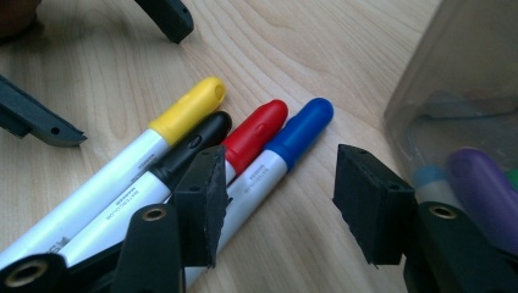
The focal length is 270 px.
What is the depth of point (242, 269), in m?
0.108
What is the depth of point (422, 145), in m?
0.118
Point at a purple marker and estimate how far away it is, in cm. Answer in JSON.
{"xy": [472, 186], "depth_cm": 9.6}
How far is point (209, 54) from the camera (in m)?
0.176
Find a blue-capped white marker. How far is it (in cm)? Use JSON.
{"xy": [251, 187], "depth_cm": 11.1}
